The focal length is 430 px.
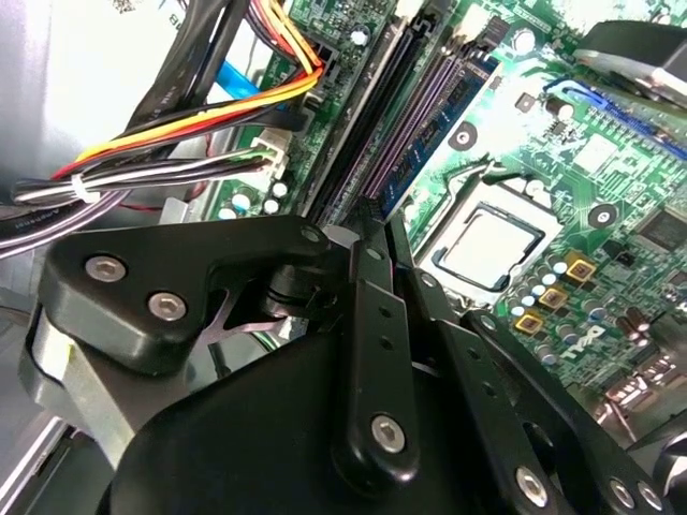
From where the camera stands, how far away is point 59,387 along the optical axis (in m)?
0.08

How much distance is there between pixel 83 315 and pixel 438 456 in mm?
64

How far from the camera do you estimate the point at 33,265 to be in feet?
0.53

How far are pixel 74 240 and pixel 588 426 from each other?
0.11m

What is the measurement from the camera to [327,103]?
6.56 inches

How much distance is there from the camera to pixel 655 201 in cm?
18.3

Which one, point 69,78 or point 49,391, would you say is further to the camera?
point 69,78

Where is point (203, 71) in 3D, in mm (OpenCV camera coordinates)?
(-39, -51, 118)

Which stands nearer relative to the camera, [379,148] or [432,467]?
[432,467]

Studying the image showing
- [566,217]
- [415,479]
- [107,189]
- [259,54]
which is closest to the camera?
[415,479]

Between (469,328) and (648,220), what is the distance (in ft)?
0.41

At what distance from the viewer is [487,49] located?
0.454ft

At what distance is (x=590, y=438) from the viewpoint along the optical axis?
0.09m

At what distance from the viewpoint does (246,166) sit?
5.87 inches

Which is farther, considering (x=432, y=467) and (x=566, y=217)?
(x=566, y=217)

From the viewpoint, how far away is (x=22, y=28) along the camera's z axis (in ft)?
0.57

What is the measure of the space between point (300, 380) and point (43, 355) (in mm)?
48

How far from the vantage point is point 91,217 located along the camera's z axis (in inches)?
5.58

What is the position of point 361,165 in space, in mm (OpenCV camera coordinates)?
(8, -36, 174)

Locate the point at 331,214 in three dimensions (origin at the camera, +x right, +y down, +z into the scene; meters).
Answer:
(-0.005, -0.017, 0.185)

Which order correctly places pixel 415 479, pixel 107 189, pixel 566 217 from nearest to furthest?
pixel 415 479, pixel 107 189, pixel 566 217

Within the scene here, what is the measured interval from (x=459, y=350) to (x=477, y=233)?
0.10 m
